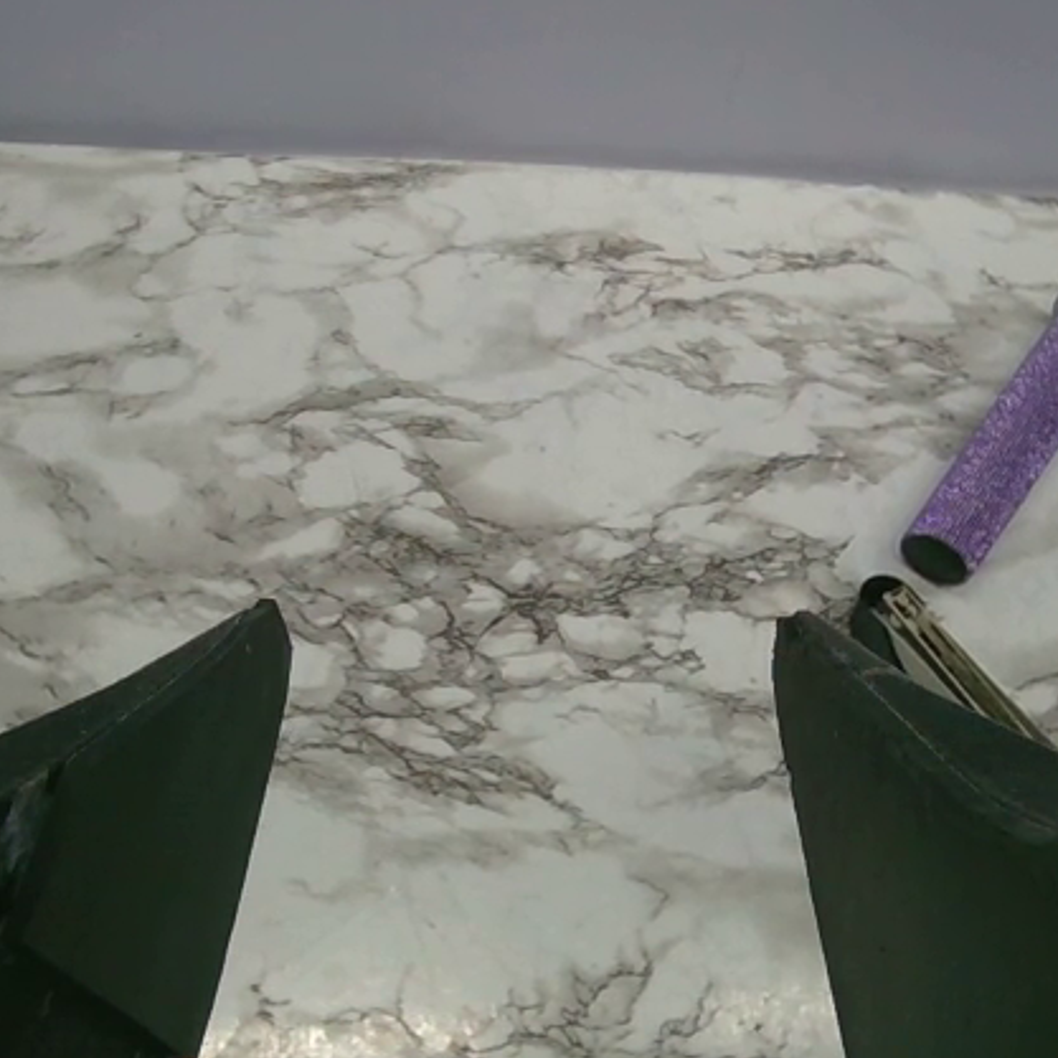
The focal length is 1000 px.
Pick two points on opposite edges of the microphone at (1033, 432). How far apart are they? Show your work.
Physical size ≈ 3.9 cm
Edge pixels: (992, 403), (1056, 449)
Size in pixels = √((1056 - 992)² + (449 - 403)²) = 79 px
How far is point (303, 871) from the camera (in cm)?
38.6
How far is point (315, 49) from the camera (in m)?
0.59
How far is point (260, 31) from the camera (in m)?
0.58
